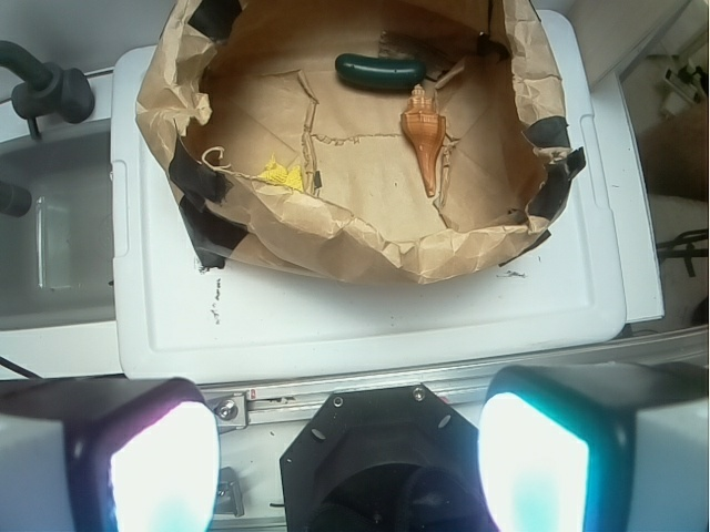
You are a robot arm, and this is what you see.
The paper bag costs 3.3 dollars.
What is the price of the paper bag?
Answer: 3.3 dollars
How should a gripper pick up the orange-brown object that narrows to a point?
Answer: Gently, around its wider part.
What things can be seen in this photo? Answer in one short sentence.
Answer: There is a taped paper bag holding a dark green rounded object, an orange-brown shell-like object and something small and yellow, on a white plastic lid beside a grey sink with a tap.
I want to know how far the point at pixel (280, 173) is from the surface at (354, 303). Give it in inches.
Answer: ~4.7 in
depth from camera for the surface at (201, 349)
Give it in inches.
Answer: ~11.2 in
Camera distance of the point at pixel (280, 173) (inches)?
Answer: ~11.5 in
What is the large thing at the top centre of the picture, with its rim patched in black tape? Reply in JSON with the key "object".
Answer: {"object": "open brown paper bag"}
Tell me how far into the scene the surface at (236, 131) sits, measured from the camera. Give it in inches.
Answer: ~11.8 in
